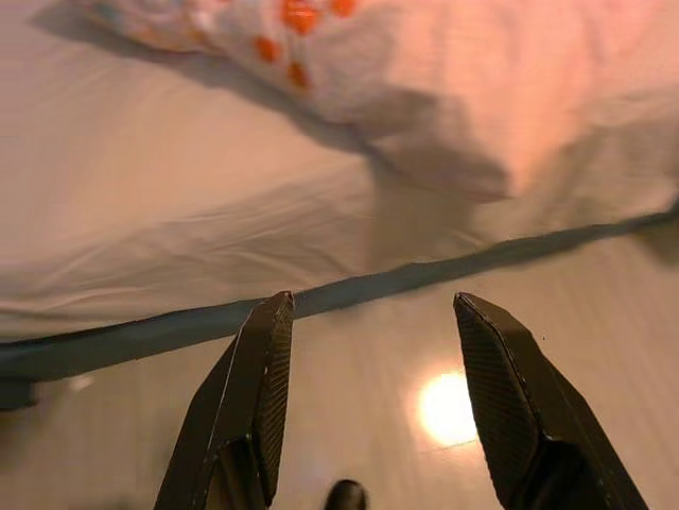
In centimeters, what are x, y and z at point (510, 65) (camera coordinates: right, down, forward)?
(14.2, -15.3, 35.6)

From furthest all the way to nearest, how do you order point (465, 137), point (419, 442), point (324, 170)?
point (419, 442), point (324, 170), point (465, 137)

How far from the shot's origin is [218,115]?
516 millimetres

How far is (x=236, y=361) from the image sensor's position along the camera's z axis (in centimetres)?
8.2

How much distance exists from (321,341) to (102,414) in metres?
0.460

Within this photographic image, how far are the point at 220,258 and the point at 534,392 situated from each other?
0.495 metres

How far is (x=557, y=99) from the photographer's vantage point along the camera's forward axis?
0.365m

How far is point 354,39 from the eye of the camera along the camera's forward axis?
0.386 metres

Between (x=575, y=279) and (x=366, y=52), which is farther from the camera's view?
(x=575, y=279)

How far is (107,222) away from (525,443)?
1.711ft

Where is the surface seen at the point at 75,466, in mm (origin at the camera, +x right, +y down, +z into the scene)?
(-505, 413, 826)

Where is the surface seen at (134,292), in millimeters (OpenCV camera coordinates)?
(-260, 53, 546)

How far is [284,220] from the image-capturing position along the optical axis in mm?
502

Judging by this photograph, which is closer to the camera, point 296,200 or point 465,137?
point 465,137

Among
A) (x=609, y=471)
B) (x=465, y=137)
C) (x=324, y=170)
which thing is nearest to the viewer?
(x=609, y=471)

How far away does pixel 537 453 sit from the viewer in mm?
70

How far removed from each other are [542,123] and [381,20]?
0.165 m

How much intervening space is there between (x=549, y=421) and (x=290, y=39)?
422 mm

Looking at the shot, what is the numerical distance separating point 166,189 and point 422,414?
0.545 m

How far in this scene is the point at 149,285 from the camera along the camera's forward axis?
543 millimetres

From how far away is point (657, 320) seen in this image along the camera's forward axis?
0.811 metres

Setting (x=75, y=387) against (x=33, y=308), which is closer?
(x=33, y=308)

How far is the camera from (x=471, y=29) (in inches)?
14.27
